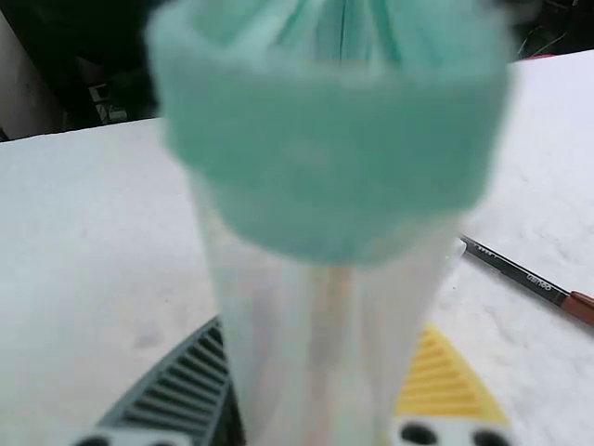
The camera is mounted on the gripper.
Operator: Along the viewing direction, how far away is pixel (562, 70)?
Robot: 468 millimetres
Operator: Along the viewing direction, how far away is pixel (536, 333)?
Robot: 241 millimetres
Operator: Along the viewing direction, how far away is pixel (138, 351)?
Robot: 248 millimetres
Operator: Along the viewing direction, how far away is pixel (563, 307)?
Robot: 251 millimetres
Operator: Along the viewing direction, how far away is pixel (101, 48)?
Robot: 632 millimetres
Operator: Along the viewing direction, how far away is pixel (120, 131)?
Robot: 432 millimetres
